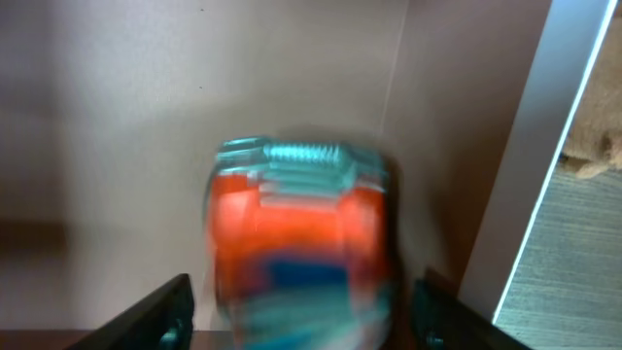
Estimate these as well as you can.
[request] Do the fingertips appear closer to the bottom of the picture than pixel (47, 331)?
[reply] Nope.
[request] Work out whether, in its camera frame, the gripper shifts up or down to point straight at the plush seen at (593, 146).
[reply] Looks like up.
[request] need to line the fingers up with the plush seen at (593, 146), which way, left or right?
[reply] Right, no doubt.
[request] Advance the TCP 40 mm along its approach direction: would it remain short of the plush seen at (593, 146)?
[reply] Yep.
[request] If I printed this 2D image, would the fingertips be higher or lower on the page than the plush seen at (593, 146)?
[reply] The fingertips are lower in the 2D image.
